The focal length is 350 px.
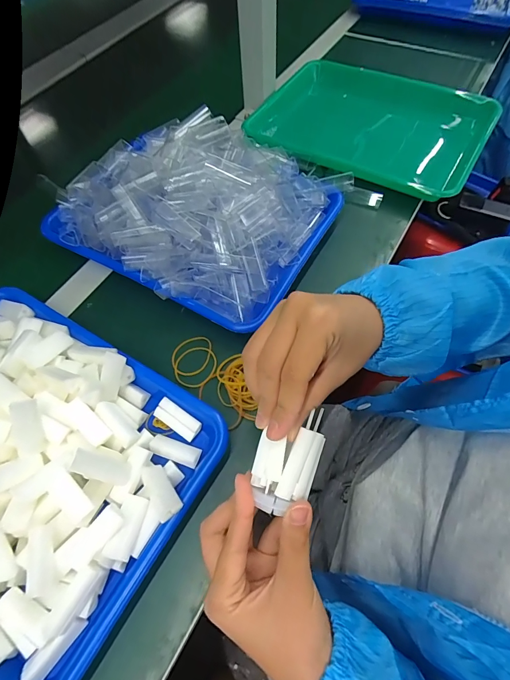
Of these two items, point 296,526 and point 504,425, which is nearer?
point 296,526

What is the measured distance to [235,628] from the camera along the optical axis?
212 millimetres

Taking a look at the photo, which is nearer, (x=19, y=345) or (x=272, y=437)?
(x=272, y=437)

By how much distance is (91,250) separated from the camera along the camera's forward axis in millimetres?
417

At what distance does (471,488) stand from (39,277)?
1647 millimetres

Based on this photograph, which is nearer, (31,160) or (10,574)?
(10,574)

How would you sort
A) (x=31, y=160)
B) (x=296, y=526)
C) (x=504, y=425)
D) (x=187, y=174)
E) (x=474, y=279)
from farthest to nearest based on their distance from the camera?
(x=31, y=160) > (x=187, y=174) > (x=474, y=279) > (x=504, y=425) > (x=296, y=526)

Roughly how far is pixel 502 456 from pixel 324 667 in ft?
0.58

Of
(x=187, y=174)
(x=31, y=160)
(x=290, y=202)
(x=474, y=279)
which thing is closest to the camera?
(x=474, y=279)

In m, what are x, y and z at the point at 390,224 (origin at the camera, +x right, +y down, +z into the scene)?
(0.179, -0.152, 0.460)

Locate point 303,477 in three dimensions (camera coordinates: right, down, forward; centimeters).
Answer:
(3.2, 9.0, 22.7)

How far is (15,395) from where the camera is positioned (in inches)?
12.02

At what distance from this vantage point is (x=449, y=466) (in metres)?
0.33

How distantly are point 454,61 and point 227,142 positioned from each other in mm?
568

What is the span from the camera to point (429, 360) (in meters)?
0.26

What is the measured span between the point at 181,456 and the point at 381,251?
0.34 meters

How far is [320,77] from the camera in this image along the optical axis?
62.0 centimetres

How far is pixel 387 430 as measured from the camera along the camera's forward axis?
1.486 ft

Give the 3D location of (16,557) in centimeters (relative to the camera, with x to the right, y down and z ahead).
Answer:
(-18.0, 16.5, 26.4)

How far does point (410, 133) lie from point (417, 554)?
655mm

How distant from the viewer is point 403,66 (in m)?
0.69

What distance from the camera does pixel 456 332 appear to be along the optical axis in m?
0.30

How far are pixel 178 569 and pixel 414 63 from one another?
0.91 metres
